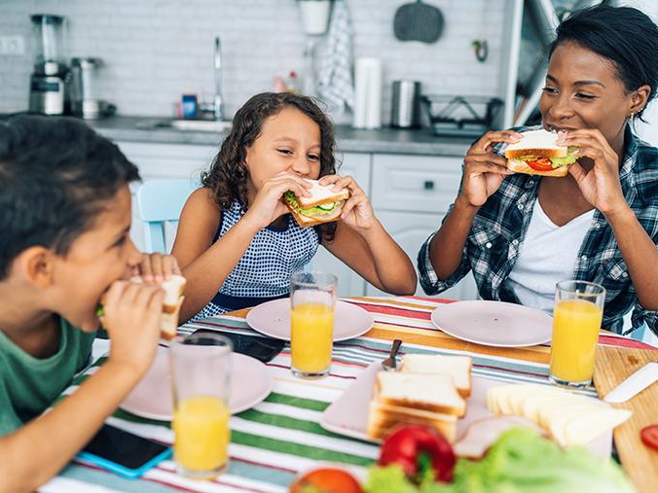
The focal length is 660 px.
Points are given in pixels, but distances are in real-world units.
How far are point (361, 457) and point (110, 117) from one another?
3142 millimetres

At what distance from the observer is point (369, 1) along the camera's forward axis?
337 cm

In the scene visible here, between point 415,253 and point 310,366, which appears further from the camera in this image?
point 415,253

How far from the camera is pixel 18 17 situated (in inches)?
142

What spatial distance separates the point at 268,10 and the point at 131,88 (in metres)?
0.87

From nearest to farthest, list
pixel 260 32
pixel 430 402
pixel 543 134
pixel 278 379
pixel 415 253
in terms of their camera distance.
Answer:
pixel 430 402, pixel 278 379, pixel 543 134, pixel 415 253, pixel 260 32

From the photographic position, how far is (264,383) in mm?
1026

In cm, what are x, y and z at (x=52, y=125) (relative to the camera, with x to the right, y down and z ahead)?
(-39, -17, 92)

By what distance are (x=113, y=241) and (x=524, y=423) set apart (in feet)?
2.02

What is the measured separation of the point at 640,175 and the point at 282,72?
2.22m

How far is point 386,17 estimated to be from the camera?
11.1 ft

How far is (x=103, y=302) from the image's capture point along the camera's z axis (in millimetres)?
930

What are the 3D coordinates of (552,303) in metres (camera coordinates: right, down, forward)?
(0.57, 0.15, 1.71)

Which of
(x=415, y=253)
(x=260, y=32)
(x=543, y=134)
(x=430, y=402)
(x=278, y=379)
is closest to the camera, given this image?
(x=430, y=402)

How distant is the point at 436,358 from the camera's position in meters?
1.04

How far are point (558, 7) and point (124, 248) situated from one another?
263cm

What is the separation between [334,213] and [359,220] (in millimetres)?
66

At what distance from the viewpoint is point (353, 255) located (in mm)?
1817

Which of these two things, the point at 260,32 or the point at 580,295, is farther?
the point at 260,32

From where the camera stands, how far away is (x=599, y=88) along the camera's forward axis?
1589 millimetres

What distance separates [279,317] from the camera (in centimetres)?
135

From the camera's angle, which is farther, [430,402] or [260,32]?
[260,32]

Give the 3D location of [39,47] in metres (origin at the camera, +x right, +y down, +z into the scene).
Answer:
(-1.58, -1.09, 3.60)
